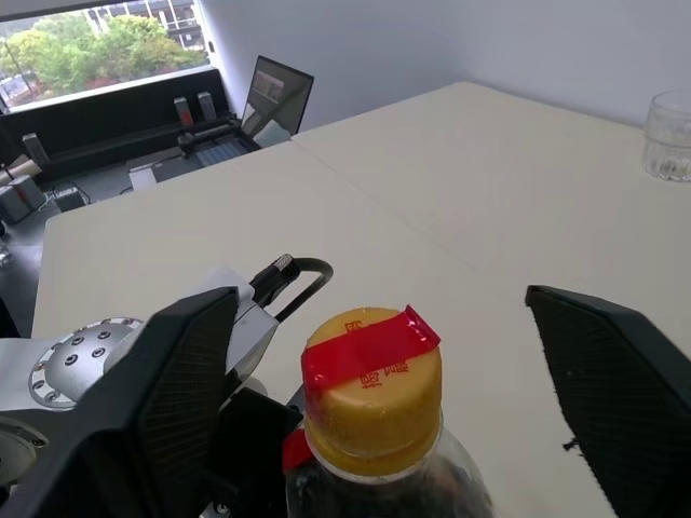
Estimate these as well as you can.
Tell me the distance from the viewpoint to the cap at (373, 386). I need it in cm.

approximately 8.0 cm

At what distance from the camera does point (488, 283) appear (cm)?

approximately 41.2 cm

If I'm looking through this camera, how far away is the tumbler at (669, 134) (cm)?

approximately 48.2 cm

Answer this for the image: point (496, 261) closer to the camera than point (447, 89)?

yes

